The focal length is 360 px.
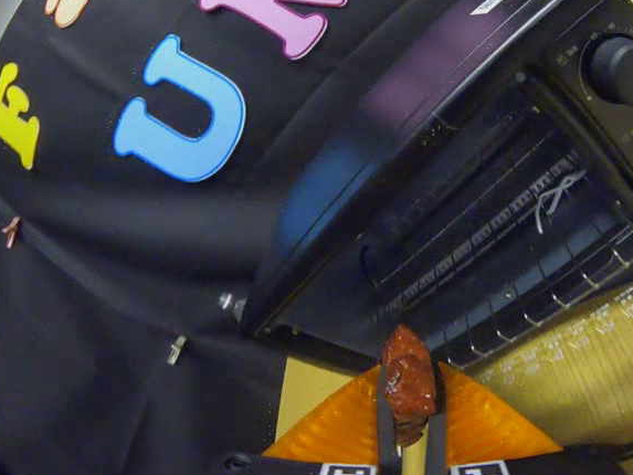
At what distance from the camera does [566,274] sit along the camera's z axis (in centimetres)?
18.0

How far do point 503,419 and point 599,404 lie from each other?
14.1 centimetres

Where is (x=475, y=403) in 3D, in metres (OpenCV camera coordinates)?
(0.049, 0.065, 0.100)

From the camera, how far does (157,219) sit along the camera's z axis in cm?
87.3

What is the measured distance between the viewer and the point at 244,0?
0.570 m

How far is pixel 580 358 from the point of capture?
0.599 ft

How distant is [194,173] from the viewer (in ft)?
2.639

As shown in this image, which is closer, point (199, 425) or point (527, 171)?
point (527, 171)

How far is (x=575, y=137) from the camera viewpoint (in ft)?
0.430

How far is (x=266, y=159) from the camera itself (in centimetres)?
76.6

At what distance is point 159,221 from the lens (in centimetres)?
87.6

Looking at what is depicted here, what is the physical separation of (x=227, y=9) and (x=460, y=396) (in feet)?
2.617

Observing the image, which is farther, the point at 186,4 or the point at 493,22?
the point at 186,4

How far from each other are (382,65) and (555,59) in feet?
1.942

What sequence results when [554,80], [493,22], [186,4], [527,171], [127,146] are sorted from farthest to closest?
1. [127,146]
2. [186,4]
3. [527,171]
4. [493,22]
5. [554,80]

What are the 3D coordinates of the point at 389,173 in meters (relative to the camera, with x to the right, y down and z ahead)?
(0.032, -0.032, 0.155)

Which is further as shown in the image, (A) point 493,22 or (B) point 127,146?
(B) point 127,146

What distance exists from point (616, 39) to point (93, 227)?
1135 mm

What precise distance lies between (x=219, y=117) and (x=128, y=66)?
29.3cm

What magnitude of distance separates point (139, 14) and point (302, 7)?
39.3cm

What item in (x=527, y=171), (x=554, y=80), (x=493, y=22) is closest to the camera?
(x=554, y=80)

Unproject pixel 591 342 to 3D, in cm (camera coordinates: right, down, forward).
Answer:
(17.8, 8.7, 18.2)

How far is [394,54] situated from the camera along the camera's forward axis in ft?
1.971
